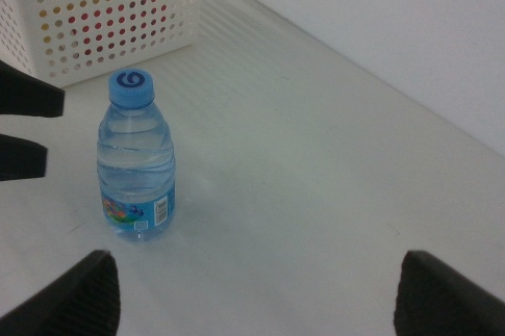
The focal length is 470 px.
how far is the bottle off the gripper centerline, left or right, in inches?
left 3 in

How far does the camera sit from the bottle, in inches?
about 14 in

